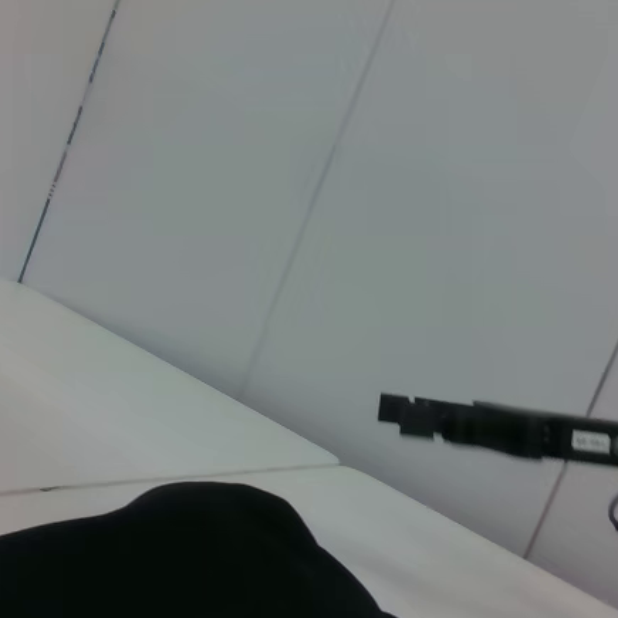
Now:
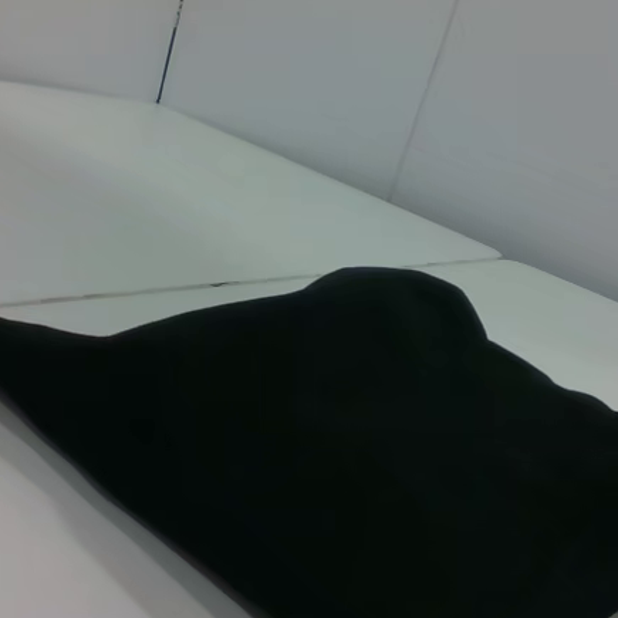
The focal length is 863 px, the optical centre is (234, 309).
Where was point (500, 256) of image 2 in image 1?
[338, 462]
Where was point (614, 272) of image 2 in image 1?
[441, 486]
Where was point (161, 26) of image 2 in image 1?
[31, 209]
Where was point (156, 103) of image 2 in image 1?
[19, 282]
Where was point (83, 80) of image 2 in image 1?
out of view
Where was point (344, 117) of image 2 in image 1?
[201, 313]
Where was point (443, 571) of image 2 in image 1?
out of view
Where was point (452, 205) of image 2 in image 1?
[297, 407]
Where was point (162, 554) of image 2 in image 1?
out of view
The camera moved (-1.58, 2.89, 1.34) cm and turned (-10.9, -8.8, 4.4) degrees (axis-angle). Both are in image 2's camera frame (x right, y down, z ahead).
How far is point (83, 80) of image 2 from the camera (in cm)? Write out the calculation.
In image 1: out of view, so can't triangulate
Estimated depth ≈ 111.7 cm
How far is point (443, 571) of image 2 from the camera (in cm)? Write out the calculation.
In image 1: out of view, so can't triangulate
Estimated depth ≈ 32.9 cm
